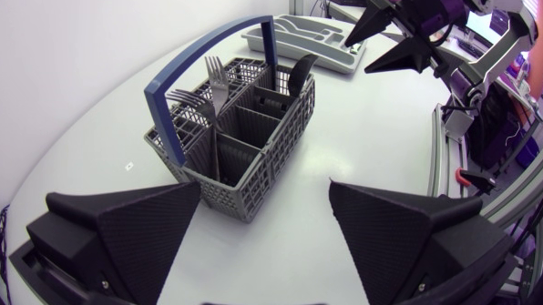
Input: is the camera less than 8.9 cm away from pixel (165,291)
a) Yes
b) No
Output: b)
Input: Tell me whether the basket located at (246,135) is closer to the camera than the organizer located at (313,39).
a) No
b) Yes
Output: b)
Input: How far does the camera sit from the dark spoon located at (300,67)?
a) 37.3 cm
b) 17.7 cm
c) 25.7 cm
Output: c)
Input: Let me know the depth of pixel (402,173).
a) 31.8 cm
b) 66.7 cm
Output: a)
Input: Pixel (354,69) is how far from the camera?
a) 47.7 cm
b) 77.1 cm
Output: a)
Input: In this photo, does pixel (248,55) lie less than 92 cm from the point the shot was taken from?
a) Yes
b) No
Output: a)
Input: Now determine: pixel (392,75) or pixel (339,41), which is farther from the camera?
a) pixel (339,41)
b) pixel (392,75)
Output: a)
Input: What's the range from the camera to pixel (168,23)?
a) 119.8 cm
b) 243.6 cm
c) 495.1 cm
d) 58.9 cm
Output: d)
